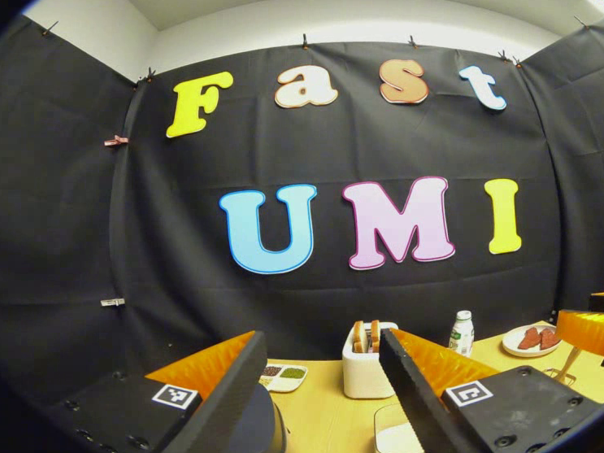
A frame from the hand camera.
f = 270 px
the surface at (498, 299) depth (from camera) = 691 mm
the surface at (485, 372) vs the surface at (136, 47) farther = The surface at (136, 47)
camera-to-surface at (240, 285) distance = 855 mm
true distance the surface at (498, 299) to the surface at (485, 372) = 905 mm
